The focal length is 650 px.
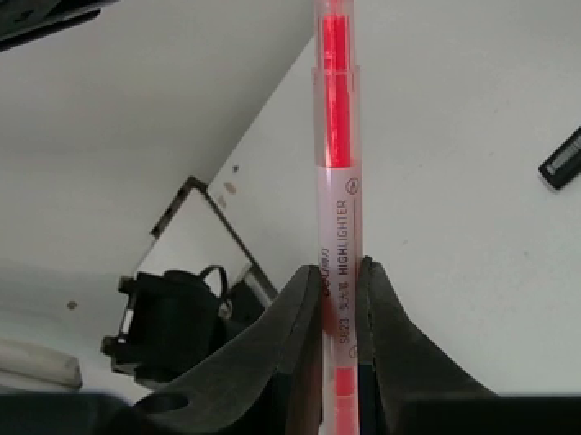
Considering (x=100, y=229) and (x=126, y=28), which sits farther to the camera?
(x=100, y=229)

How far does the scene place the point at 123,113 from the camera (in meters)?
0.77

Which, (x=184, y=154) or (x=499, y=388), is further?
(x=184, y=154)

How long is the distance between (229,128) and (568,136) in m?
0.48

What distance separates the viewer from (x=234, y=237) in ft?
2.34

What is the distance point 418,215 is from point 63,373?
510mm

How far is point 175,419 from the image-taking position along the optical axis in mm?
67

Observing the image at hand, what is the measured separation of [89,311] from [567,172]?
1.172 ft

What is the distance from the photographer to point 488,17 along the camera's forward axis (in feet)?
1.81

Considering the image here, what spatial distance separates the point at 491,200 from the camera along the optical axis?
0.47 m

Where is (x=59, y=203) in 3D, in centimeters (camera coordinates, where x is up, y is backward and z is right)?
(1.7, -79.4, -26.9)

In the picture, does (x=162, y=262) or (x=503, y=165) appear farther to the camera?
(x=162, y=262)

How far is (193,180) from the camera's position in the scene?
83.8 centimetres

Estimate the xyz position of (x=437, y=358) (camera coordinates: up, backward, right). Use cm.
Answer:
(-1.9, -8.8, 2.0)

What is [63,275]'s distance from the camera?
0.50m

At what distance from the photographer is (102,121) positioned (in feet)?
2.51

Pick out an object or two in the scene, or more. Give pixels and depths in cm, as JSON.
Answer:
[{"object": "thin red highlighter pen", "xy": [333, 92], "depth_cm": 13.0}]

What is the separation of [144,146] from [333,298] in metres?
0.70
